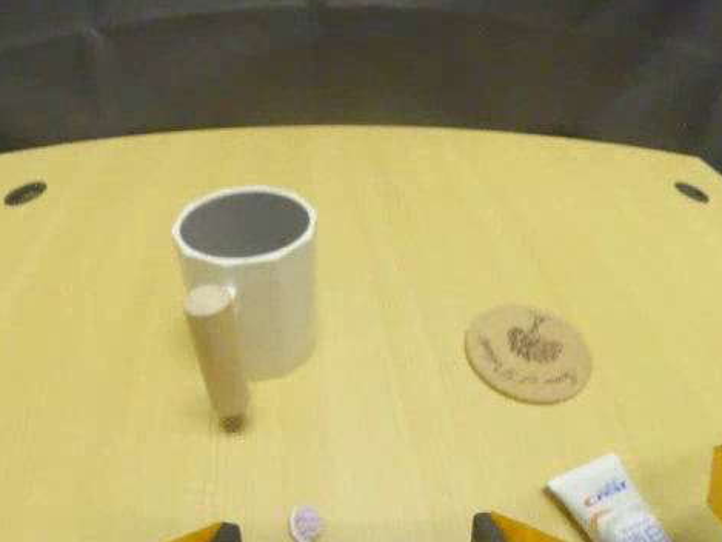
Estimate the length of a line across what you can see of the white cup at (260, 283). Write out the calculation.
Real size: about 7.6 cm
Edge pixels: (185, 283), (313, 283)
Apparent size = 313 - 185 = 128 px
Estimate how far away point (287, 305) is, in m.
0.30
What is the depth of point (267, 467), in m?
0.29
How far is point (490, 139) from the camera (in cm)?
65.2
